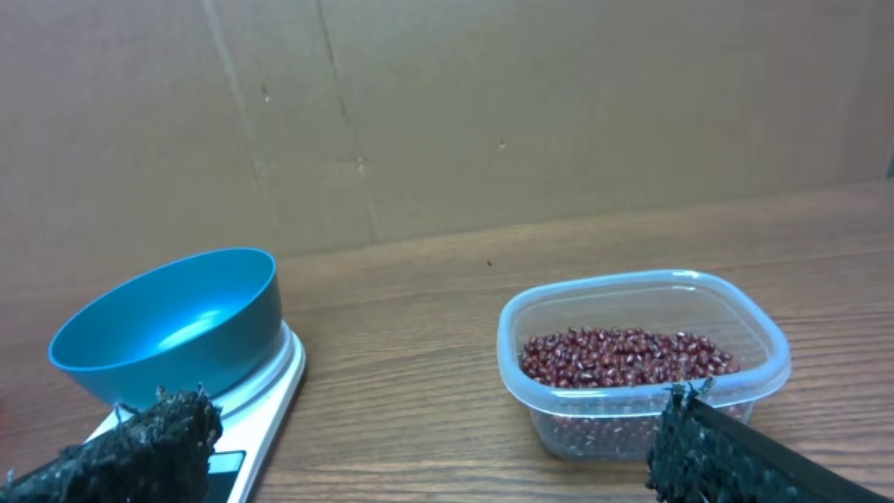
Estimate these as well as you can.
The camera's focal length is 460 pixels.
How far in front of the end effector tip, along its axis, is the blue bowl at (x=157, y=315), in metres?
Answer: 0.278m.
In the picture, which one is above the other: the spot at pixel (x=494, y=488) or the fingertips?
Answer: The fingertips appear above the spot at pixel (x=494, y=488) in the picture.
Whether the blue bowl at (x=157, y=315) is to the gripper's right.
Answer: no
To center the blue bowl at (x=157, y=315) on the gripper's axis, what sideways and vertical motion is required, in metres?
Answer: You'd move 0.265m left and 0.156m down.
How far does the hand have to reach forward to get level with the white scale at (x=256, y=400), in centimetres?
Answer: 19.9cm more.
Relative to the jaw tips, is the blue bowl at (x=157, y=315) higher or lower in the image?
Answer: The blue bowl at (x=157, y=315) is higher in the image.
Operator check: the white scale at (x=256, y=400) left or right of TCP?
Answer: Left!
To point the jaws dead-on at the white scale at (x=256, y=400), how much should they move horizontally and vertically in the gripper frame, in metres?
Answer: You'd move 0.147m left and 0.182m down.
